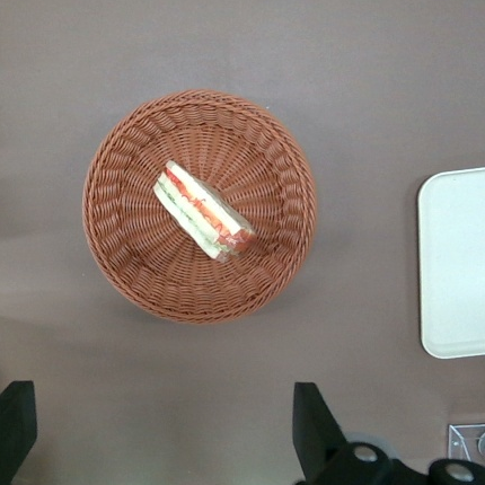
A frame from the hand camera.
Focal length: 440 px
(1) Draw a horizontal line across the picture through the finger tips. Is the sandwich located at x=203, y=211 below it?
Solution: No
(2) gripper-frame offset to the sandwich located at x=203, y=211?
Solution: Right 18 mm, up 38 mm, forward 346 mm
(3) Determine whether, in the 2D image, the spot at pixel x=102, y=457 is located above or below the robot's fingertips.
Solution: Below
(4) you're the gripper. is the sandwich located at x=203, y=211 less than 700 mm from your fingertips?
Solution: Yes
